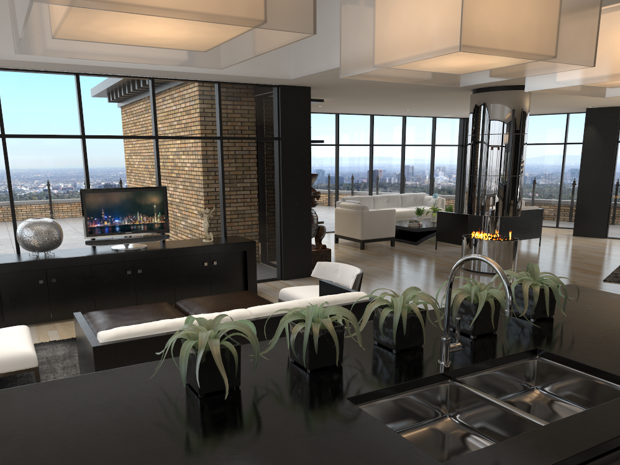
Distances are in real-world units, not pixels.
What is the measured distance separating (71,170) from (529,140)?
36.9 ft

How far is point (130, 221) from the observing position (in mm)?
6504

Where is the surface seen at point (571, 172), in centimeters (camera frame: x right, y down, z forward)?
(630, -142, 1344)

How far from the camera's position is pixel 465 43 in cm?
141

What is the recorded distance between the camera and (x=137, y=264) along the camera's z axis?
20.9 feet

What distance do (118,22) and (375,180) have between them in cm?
1270

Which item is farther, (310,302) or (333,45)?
(333,45)

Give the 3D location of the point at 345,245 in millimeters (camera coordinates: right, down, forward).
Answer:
(730, 272, 11246)

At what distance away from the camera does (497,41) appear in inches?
57.6

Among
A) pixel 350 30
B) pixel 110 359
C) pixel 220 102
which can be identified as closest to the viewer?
pixel 350 30

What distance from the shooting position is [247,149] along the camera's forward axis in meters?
7.67

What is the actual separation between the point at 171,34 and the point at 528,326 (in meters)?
1.84

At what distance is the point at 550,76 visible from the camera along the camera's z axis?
7.26 feet

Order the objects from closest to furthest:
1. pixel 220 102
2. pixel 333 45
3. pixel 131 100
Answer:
pixel 333 45, pixel 131 100, pixel 220 102

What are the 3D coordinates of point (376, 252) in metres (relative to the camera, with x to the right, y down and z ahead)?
(1.27, 0.38, 10.42)

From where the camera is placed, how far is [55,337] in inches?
218

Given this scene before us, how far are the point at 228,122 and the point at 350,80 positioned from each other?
170 cm

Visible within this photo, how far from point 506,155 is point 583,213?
17.1 feet

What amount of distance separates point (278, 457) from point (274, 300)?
5.64 meters

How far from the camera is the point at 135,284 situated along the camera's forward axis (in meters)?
6.39

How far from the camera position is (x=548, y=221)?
45.5 ft

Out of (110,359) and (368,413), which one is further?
(110,359)

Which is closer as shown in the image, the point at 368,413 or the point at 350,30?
the point at 368,413
